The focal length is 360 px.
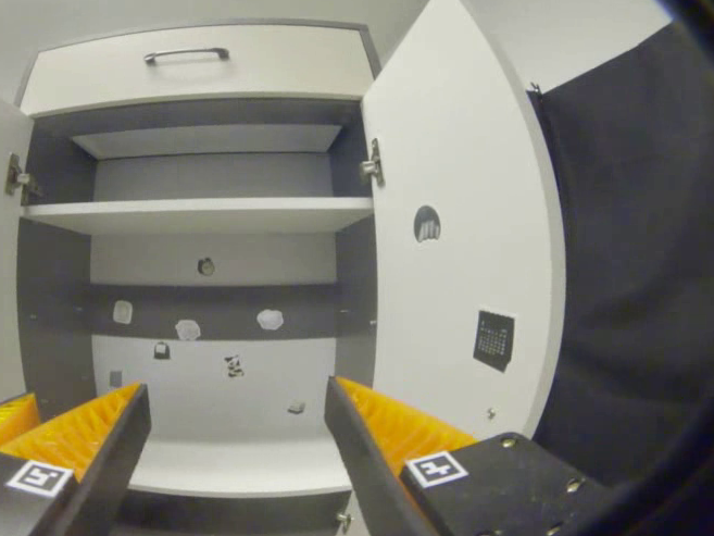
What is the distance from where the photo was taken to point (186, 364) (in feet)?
1.73

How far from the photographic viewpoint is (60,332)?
1.200 ft

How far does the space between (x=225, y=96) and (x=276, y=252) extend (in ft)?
1.04

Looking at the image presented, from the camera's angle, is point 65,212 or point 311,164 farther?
point 311,164

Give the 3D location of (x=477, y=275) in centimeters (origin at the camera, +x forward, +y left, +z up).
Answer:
(23.7, -8.6, -0.7)

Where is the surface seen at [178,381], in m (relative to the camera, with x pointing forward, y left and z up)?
(0.523, 0.292, -0.233)

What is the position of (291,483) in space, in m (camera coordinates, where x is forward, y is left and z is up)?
(0.482, 0.068, -0.409)

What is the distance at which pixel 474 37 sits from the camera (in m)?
0.18

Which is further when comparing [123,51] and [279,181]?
[279,181]

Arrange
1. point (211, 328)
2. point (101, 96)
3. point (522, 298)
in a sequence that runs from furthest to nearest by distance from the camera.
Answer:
point (211, 328) → point (101, 96) → point (522, 298)

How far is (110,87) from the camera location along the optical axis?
27.1 cm

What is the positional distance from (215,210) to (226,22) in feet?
0.96

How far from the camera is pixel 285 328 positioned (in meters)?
0.59

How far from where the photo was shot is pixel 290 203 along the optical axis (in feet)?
1.16

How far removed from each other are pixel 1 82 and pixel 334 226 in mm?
1076

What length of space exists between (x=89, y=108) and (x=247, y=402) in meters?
0.58

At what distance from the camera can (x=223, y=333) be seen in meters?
0.55

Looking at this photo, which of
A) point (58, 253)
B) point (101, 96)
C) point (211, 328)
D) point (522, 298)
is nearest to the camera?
point (522, 298)

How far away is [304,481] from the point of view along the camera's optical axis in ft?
1.62

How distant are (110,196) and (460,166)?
56.4cm

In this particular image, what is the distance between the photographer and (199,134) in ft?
1.43

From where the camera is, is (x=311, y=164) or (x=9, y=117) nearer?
(x=9, y=117)

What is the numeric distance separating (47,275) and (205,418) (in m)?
0.39
